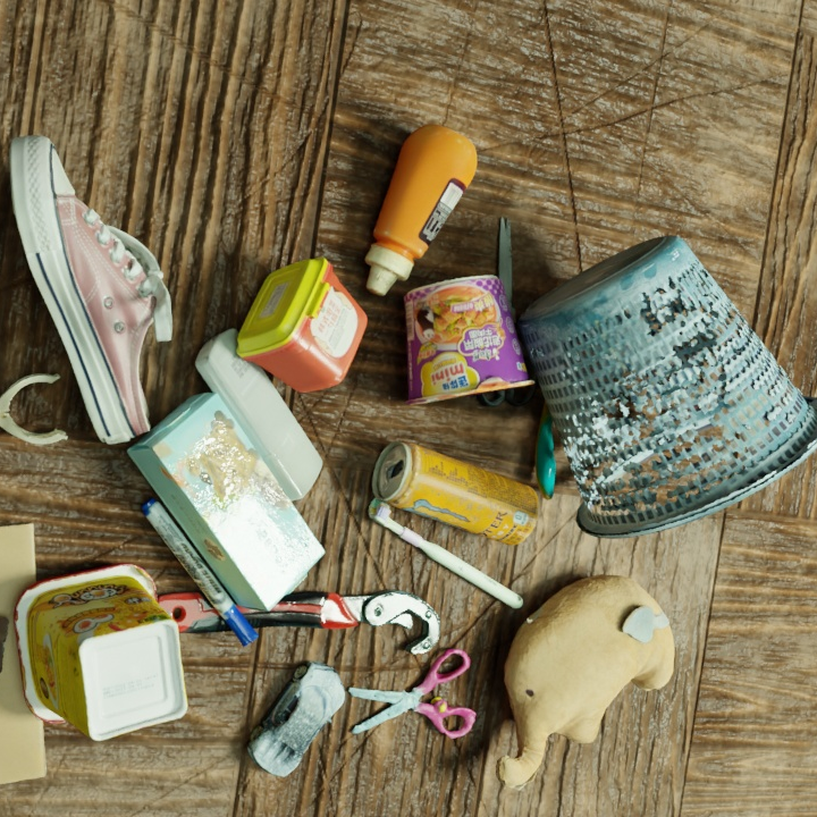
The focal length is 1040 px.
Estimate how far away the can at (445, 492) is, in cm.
93.0
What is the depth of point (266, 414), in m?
0.856
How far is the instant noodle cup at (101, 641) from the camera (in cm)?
79.0
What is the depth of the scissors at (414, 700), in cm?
95.7
